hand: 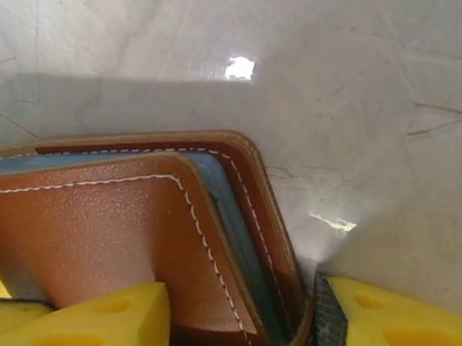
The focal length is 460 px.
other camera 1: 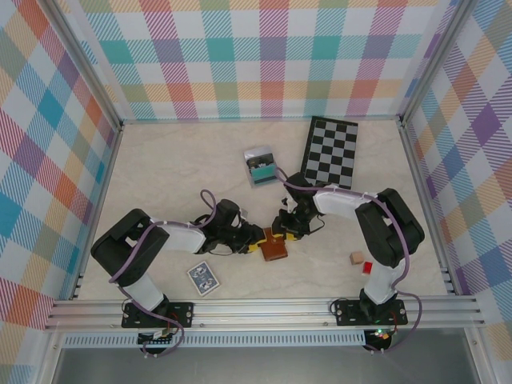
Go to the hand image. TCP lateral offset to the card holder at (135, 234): left by 20mm
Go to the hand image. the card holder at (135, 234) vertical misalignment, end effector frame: up by 18mm
